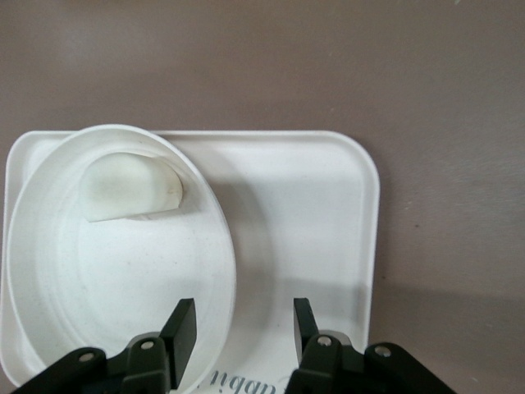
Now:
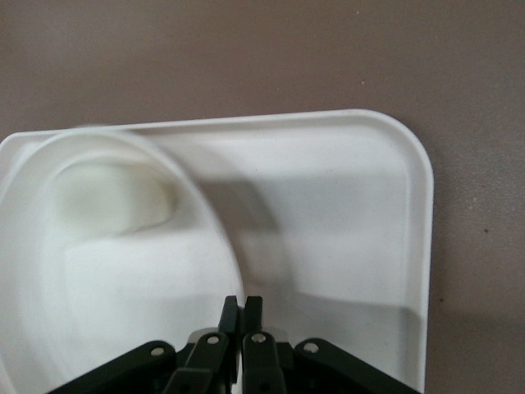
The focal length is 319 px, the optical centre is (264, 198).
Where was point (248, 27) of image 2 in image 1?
[243, 57]
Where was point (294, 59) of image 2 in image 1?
[279, 86]
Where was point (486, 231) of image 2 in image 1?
[416, 226]
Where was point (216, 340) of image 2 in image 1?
on the gripper
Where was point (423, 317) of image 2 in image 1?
[369, 290]
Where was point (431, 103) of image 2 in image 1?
[382, 129]
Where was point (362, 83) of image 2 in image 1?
[332, 109]
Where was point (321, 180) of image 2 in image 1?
[297, 183]
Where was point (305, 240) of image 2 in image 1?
[283, 231]
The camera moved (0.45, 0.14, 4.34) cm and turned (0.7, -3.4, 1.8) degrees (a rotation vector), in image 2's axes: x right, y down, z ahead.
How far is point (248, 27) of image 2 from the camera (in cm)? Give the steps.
In image 1: (243, 57)
Lens distortion: small
Without the rotation = (243, 57) rotated by (-0.7, 3.4, -1.8) degrees = (258, 62)
Shift in y = 62 - 27 = 35 px
Pixels from centre = 62 - 198 = -136 px
Depth = (focal length · move down - pixels from centre · move ahead) / shift = (319 · 0.14 - (-136) · 4.34) / 35 = (44.66 - (-590.24)) / 35 = 634.9 / 35 = 18.1 cm
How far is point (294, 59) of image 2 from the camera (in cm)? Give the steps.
In image 1: (279, 86)
Lens distortion: small
Without the rotation = (279, 86) rotated by (-0.7, 3.4, -1.8) degrees = (294, 89)
Shift in y = 89 - 59 = 30 px
Pixels from centre = 89 - 198 = -109 px
Depth = (focal length · move down - pixels from centre · move ahead) / shift = (319 · 0.14 - (-109) · 4.34) / 30 = (44.66 - (-473.06)) / 30 = 517.72 / 30 = 17.3 cm
